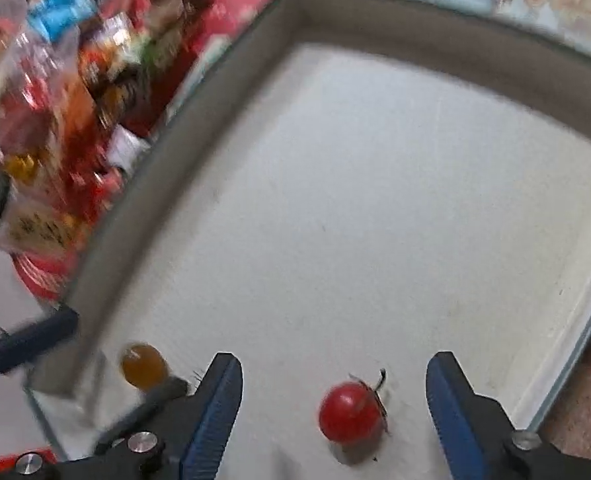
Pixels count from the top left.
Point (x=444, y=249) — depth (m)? 0.156
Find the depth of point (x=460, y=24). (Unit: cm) 16.1
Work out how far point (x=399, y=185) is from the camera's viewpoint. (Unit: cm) 17.3
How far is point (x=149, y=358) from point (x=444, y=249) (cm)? 14.2
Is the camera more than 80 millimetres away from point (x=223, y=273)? Yes.
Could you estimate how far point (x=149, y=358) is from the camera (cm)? 17.9
